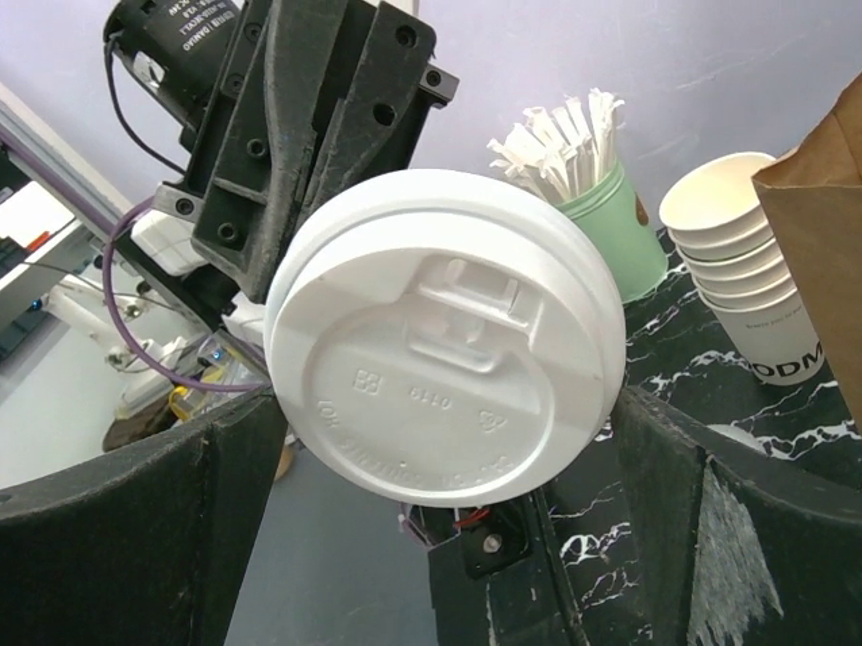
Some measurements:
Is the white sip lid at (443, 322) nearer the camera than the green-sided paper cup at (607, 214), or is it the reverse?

The nearer one is the white sip lid.

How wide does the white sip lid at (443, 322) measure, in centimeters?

8.0 cm

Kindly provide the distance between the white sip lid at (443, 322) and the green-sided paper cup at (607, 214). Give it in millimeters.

It's about 559 mm.

